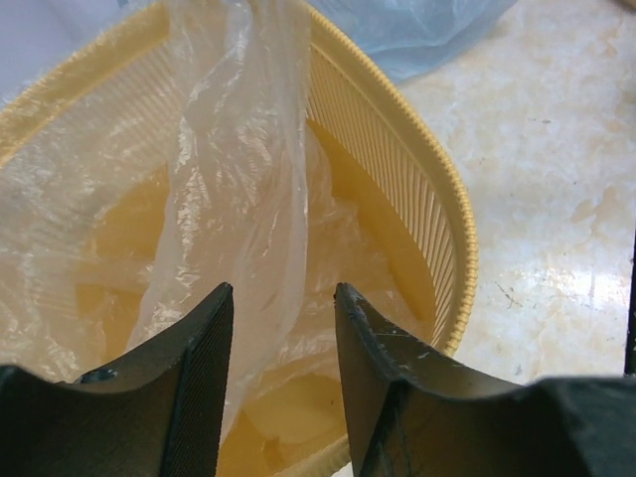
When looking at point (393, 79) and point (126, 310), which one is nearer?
point (126, 310)

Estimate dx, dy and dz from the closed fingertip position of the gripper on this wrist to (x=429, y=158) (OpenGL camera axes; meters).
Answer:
(0.054, 0.050, -0.018)

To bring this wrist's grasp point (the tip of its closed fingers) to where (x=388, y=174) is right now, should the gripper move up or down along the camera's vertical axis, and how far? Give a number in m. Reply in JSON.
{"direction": "up", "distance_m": 0.052}

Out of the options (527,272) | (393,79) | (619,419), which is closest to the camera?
(619,419)

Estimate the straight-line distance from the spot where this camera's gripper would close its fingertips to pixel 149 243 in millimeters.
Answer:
200

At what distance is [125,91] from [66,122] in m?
0.04

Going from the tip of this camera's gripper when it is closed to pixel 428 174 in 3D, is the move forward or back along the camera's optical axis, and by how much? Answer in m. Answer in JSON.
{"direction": "forward", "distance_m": 0.024}

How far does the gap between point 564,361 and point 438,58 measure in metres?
0.35

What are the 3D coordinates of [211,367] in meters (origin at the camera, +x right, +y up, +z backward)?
(-0.025, -0.030, -0.099)

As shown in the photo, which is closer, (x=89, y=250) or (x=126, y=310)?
(x=89, y=250)

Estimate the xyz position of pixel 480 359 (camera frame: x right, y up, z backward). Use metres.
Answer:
(0.150, -0.112, -0.411)

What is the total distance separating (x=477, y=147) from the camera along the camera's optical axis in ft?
1.59

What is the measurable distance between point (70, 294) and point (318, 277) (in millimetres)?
181

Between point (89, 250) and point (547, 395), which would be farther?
point (89, 250)

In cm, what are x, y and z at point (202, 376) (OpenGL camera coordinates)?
(-2.5, -2.9, -8.9)

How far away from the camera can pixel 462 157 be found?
484mm

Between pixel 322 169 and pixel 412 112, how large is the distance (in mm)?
124

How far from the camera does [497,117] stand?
0.49m

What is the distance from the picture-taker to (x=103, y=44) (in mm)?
232

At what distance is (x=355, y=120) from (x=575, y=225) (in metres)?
0.31

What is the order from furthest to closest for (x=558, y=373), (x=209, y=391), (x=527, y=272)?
1. (x=527, y=272)
2. (x=558, y=373)
3. (x=209, y=391)

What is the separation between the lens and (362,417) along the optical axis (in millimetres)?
95

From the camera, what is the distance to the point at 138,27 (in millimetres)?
231

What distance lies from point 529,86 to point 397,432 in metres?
0.52

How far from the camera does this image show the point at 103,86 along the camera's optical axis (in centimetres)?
24.0

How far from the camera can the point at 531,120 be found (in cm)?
48.0

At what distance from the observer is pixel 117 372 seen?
72mm
